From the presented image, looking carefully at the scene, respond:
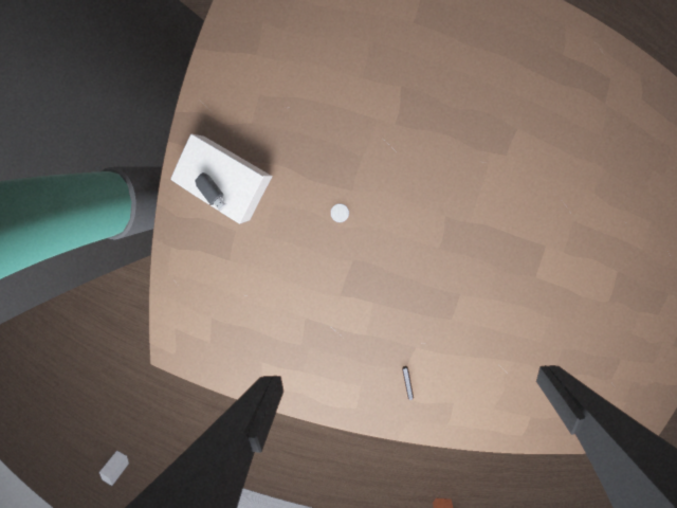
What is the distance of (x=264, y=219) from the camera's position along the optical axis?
349mm

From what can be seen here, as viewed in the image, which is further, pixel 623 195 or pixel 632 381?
pixel 632 381

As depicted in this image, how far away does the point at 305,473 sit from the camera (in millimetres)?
1362

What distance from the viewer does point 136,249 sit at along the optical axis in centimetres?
74.6

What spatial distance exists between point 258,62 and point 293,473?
1654 mm

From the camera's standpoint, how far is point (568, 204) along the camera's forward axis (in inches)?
12.04

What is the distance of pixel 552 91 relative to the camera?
280mm

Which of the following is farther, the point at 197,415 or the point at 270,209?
the point at 197,415

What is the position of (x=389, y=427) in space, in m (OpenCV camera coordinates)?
(0.063, 0.227, 0.394)

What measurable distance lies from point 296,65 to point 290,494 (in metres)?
1.837

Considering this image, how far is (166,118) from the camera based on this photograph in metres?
0.703

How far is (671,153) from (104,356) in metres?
2.065

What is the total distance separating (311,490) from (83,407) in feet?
4.840

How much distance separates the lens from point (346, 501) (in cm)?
139.0

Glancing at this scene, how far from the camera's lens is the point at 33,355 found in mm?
1484

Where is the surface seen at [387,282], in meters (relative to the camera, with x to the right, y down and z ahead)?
(0.052, 0.030, 0.349)

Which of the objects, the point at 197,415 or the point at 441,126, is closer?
the point at 441,126
